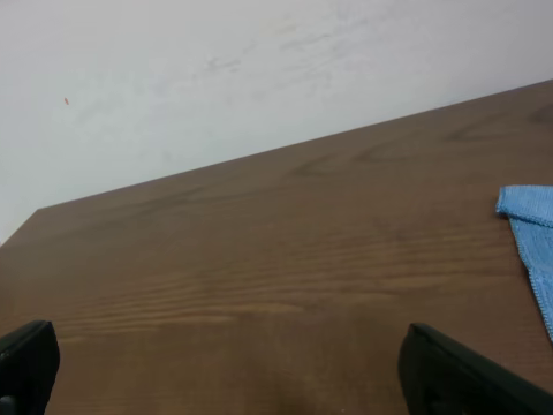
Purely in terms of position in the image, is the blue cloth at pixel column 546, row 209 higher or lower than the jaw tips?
higher

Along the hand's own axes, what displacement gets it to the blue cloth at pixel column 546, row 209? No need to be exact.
27 cm right, then 7 cm down, then 21 cm forward

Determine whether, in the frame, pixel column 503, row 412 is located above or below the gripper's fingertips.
below

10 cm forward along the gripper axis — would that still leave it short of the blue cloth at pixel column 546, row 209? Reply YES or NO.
YES

